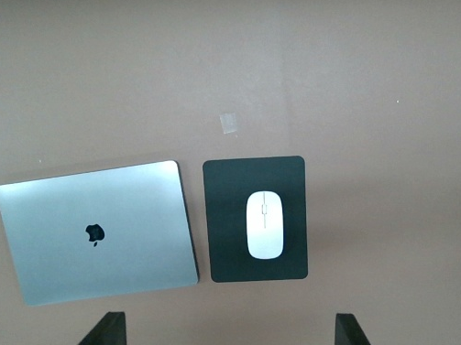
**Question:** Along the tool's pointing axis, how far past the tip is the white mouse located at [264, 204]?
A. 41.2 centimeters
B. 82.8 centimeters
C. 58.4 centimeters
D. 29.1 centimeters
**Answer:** A

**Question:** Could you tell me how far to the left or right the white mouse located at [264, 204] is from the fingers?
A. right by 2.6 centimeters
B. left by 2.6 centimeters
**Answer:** A

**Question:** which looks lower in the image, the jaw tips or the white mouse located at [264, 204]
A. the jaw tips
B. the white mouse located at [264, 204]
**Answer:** A

